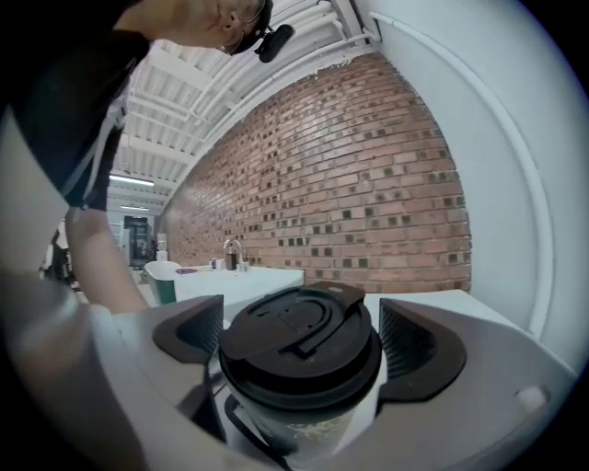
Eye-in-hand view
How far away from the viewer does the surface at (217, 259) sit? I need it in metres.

approximately 1.129 m

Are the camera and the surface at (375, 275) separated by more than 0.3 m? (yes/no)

yes

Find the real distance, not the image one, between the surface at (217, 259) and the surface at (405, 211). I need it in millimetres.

approximately 1381 mm

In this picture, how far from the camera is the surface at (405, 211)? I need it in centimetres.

approximately 52.8 cm

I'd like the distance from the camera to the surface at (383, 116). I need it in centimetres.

approximately 56.3 cm

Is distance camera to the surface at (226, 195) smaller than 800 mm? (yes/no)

no

